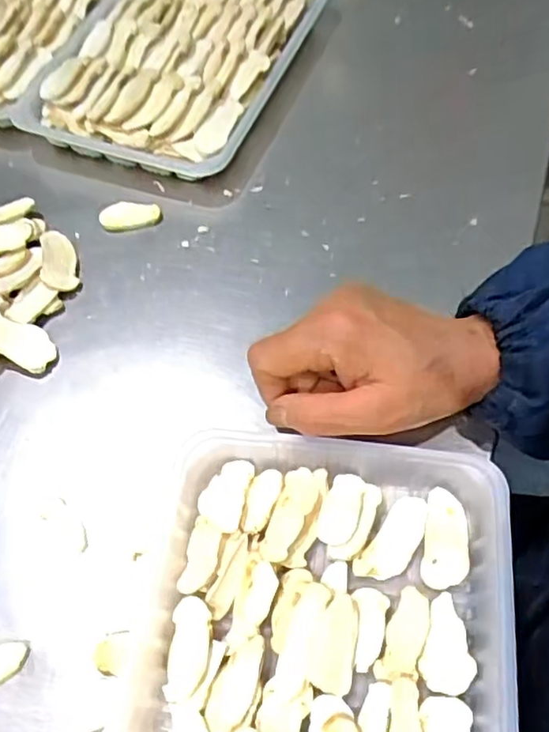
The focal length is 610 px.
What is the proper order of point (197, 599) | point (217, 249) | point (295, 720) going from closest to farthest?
point (295, 720) < point (197, 599) < point (217, 249)

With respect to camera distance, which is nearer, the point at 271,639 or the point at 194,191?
the point at 271,639

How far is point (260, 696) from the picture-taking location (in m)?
0.25

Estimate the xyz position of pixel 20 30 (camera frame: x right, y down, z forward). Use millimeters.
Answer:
(-186, -243, 484)

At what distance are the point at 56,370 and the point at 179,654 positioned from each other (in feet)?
0.59

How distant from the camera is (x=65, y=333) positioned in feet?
1.23

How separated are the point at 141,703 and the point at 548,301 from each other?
26.2cm

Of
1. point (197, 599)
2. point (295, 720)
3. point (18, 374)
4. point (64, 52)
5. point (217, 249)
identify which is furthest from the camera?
point (64, 52)

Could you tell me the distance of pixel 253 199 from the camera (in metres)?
0.42

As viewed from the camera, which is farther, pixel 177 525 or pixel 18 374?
pixel 18 374

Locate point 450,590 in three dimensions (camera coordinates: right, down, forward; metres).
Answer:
(0.083, 0.105, 0.275)

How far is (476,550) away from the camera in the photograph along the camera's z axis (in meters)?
0.28

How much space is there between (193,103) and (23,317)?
18.2 centimetres

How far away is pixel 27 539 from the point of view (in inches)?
12.06

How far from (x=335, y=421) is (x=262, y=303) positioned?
0.11m

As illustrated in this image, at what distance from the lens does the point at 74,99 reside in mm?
445

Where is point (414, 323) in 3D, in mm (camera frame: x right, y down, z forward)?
(69, -20, 302)

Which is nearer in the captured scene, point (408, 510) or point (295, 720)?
point (295, 720)

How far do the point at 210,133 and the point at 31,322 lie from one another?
0.17 metres

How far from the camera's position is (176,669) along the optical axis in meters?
0.26

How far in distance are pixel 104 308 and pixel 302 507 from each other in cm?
18.6

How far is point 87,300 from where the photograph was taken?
1.276 ft

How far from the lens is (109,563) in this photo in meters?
0.29
